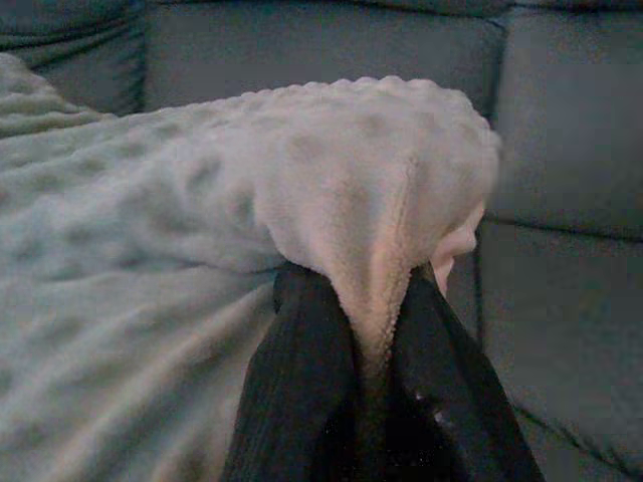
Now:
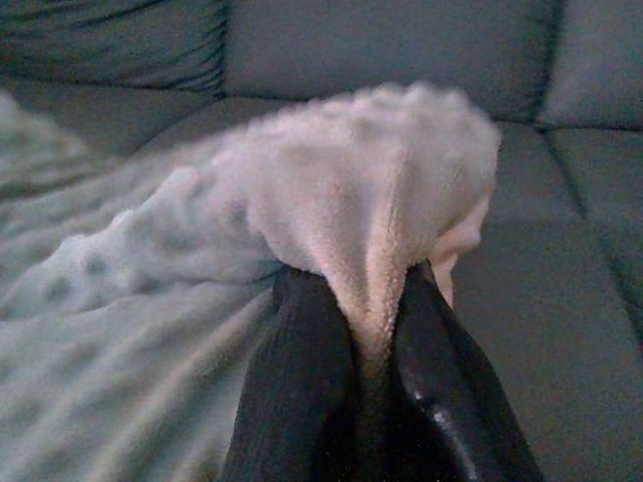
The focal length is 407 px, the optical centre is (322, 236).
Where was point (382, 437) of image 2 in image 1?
on the gripper
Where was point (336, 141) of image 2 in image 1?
moved
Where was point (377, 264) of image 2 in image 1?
moved
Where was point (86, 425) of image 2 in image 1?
moved
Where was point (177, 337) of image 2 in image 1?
moved
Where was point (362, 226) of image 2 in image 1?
moved
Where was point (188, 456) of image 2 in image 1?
moved
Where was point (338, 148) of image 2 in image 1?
moved
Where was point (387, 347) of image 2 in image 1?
on the gripper
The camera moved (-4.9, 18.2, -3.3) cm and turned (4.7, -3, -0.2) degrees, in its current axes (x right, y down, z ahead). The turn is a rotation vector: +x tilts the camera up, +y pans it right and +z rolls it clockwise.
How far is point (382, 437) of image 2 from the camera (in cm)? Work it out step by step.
Same point in image 1: it moves with the camera, so can't triangulate
Estimated depth: about 6.5 cm
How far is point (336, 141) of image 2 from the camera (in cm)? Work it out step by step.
Same point in image 1: it moved, so can't triangulate
Estimated depth: about 9.7 cm
